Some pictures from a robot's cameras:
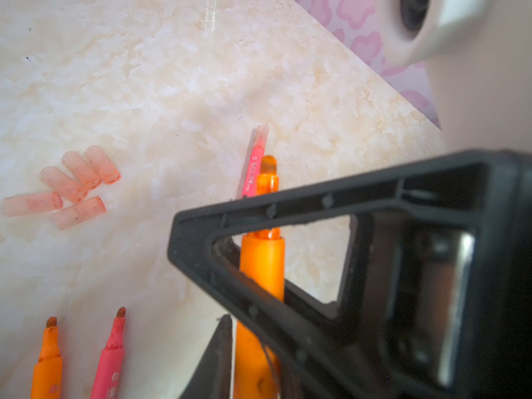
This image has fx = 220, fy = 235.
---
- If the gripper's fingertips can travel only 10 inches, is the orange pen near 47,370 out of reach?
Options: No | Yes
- No
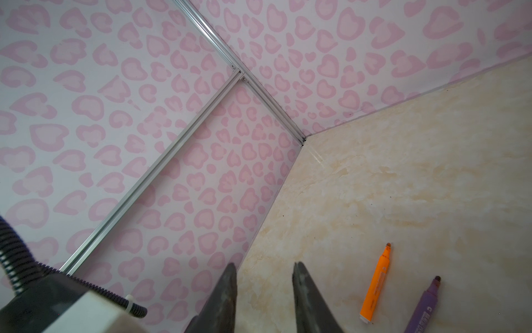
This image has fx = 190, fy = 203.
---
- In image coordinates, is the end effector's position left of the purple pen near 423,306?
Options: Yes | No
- Yes
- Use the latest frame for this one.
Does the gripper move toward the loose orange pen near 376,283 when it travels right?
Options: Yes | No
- Yes
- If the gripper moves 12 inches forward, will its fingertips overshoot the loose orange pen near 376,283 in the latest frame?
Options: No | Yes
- Yes
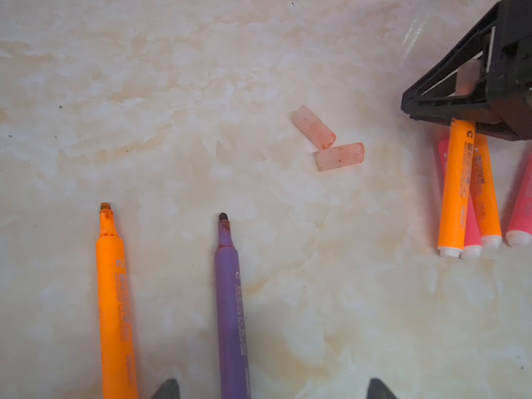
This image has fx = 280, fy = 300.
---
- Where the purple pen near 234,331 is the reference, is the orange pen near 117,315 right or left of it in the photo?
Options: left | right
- left
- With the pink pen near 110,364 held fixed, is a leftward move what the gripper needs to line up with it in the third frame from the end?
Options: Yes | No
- Yes
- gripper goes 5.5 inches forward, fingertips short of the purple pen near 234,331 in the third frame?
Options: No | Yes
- No
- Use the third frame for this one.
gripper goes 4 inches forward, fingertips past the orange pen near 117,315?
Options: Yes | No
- Yes
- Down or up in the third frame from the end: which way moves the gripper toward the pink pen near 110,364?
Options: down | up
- down
